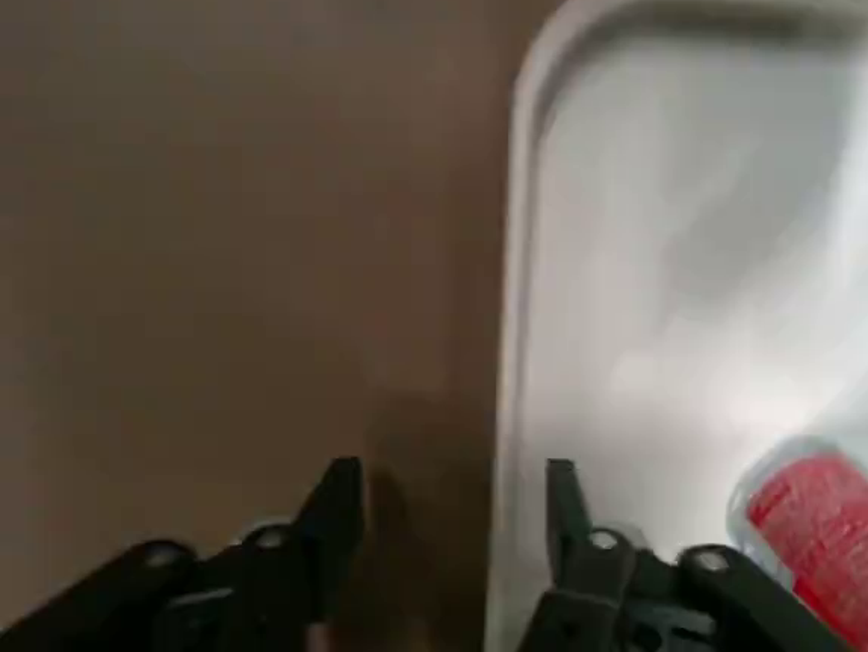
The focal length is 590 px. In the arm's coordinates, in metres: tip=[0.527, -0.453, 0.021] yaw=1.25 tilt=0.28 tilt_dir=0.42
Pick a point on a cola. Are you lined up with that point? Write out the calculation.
Cola: pixel (847, 546)
Where the gripper would land: (445, 439)
Offset right in the image ~ 0.111 m
Offset up in the image ~ -0.026 m
Image right, in the arm's axes = (cos(yaw), sin(yaw)) = (cos(1.25), sin(1.25)) = (0.315, 0.949)
Image up, in the arm's axes = (-sin(yaw), cos(yaw)) = (-0.949, 0.315)
Move = offset right * image right + offset up * image up = 0.111 * (0.315, 0.949) + (-0.026) * (-0.949, 0.315) = (0.060, 0.097) m
Goal = tip + move = (0.527, -0.453) + (0.060, 0.097) = (0.587, -0.356) m
Distance to move = sqrt(0.060**2 + 0.097**2) = 0.114 m
Lined up (within 0.02 m)? 0.114 >= 0.02, so no
